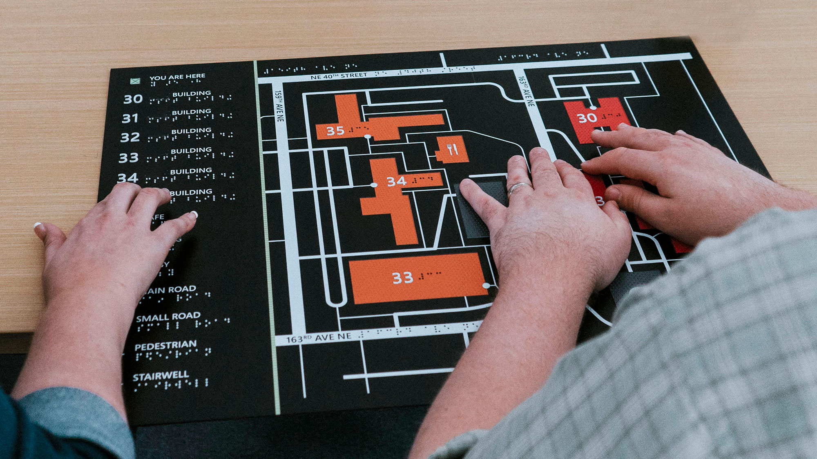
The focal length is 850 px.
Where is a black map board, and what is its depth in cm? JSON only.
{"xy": [363, 209], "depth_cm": 65.7}
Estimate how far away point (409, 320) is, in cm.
60.0
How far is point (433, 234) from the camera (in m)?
0.645
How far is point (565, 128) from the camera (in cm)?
72.3
